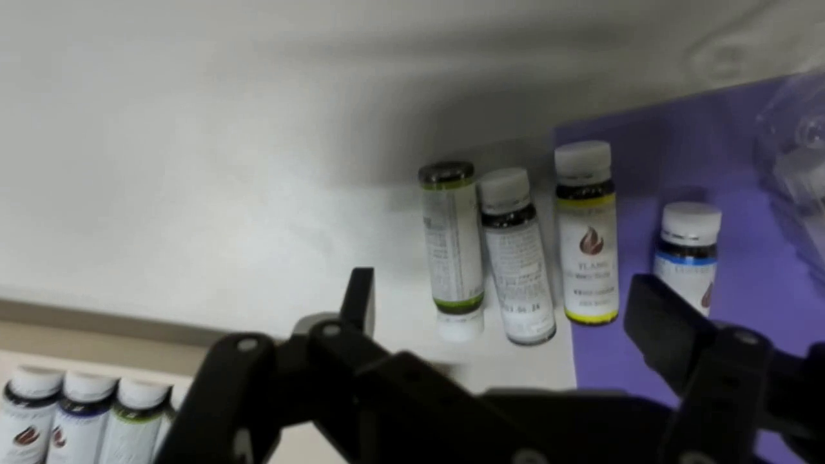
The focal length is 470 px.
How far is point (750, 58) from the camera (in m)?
0.198
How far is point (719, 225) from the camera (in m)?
0.200
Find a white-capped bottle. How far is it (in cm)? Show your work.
Pixel: (585, 191)
Endpoints: (583, 142), (591, 324)
Span in the image = √((591 − 583)² + (324 − 142)²) = 182 px
Actual span ≈ 8.0 cm
Distance from the camera = focal length × actual span ÷ span in the image = 470 × 8.0 ÷ 182 = 20.7 cm
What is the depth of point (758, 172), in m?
0.212
